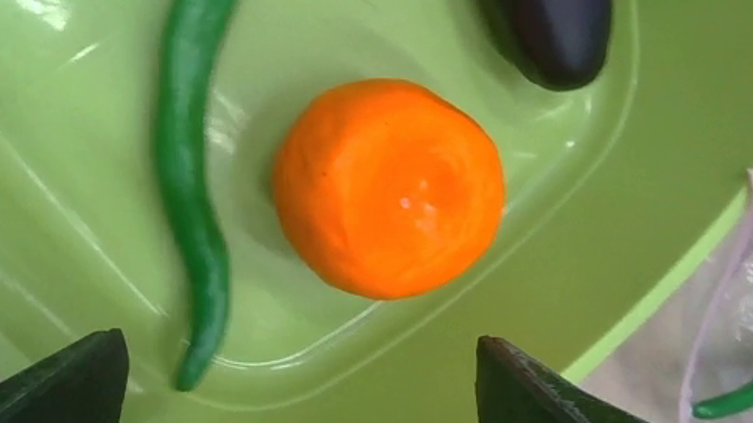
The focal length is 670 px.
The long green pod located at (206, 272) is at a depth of 24.8 centimeters.
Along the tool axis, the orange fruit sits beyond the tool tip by 7.7 centimeters.
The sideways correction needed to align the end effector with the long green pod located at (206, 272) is 3.9 centimeters to the left.
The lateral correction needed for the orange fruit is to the right.
